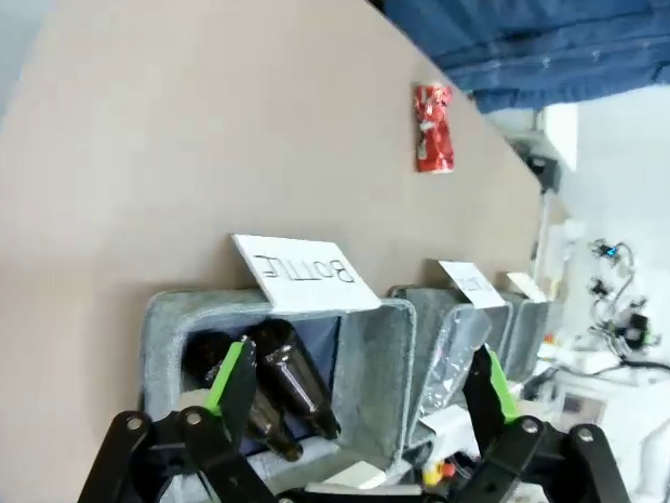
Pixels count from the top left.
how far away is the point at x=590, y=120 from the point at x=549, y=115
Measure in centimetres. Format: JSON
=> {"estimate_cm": 253.6}
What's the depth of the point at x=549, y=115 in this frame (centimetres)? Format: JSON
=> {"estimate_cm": 125.1}
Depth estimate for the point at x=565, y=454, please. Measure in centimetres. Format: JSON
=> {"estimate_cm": 8.4}
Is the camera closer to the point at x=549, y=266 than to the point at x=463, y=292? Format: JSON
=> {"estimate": false}
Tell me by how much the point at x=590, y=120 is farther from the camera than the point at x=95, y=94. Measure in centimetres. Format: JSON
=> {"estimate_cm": 279.4}
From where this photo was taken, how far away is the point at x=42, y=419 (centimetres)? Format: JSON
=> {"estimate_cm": 24.1}
